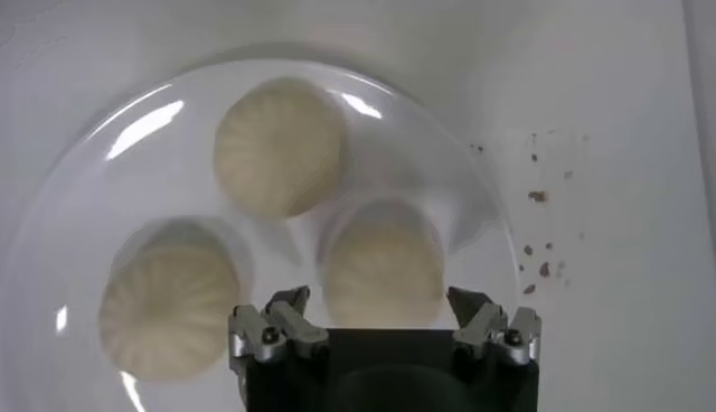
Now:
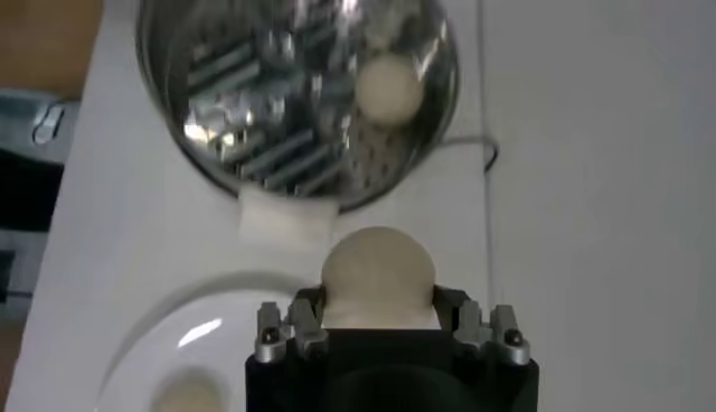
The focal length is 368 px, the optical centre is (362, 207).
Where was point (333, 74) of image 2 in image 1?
out of view
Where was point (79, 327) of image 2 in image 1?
out of view
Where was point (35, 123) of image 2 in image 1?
out of view
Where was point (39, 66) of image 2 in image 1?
out of view
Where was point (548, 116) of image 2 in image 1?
out of view
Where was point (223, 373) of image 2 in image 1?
[232, 227]
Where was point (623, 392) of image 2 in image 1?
out of view
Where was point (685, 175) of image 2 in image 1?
out of view
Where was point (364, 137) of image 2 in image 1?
out of view
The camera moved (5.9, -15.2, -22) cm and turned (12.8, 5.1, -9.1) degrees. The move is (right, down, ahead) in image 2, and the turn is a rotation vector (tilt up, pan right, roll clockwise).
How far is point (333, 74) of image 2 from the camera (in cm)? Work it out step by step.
Match in image 1: out of view, so can't triangulate
Estimated depth: about 41.2 cm
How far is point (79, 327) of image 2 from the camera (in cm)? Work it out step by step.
Match in image 1: out of view, so can't triangulate
Estimated depth: about 42.7 cm
